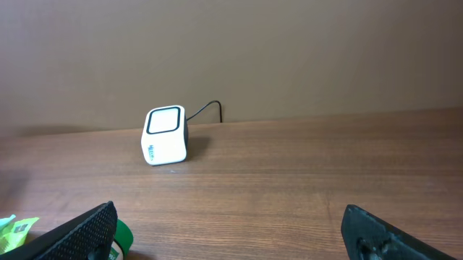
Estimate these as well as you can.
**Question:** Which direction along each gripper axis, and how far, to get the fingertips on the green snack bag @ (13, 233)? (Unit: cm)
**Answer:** left 26.7, down 16.6, forward 13.5

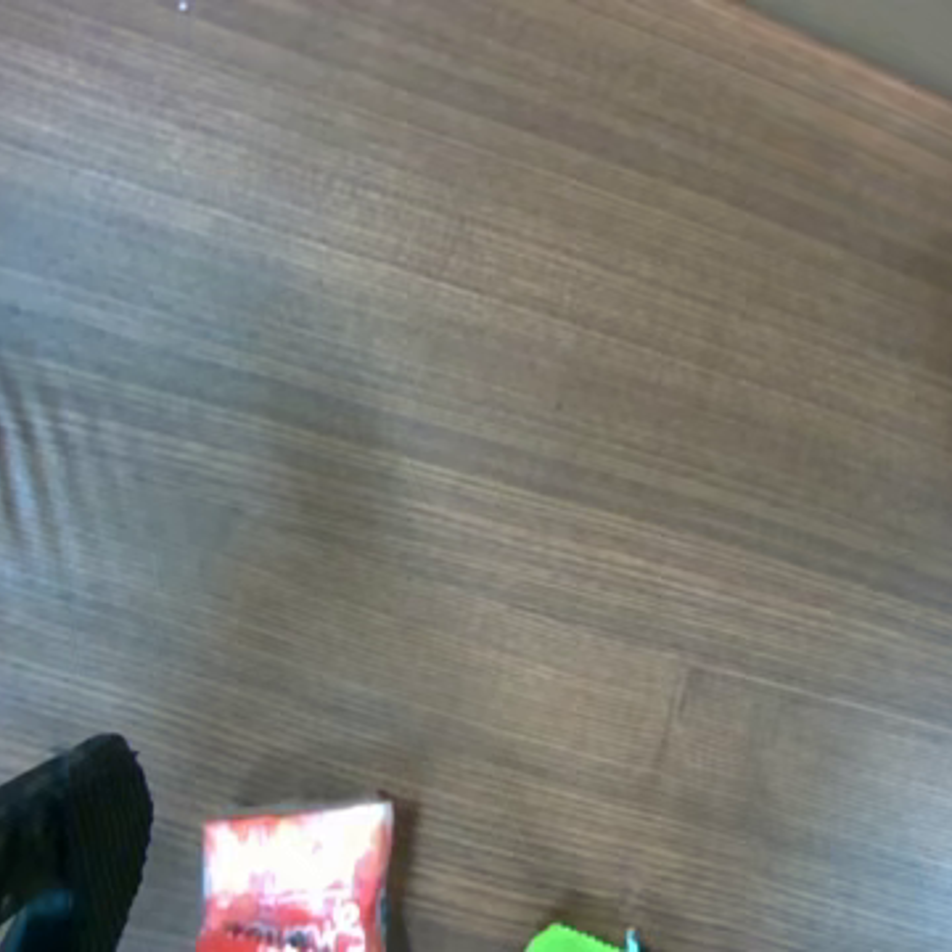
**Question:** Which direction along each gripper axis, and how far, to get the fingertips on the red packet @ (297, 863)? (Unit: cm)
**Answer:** left 7.7, down 12.8, forward 9.4

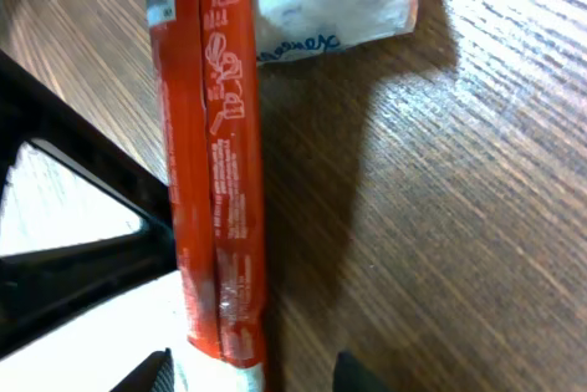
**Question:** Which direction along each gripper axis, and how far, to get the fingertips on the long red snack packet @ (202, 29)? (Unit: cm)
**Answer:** left 1.1, up 7.3, forward 2.5

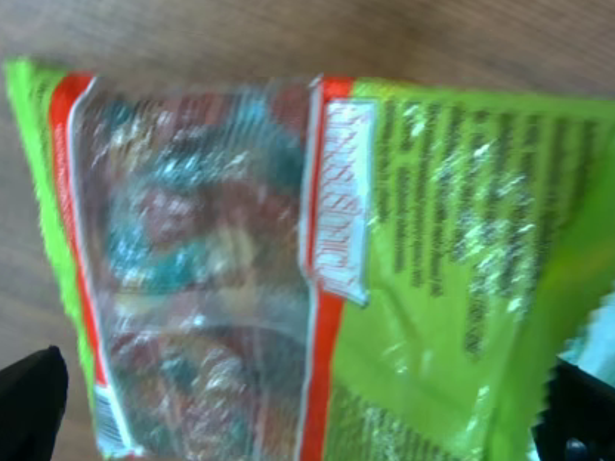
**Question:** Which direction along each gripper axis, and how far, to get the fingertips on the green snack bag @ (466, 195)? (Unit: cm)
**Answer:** right 3.5, up 3.1, forward 1.7

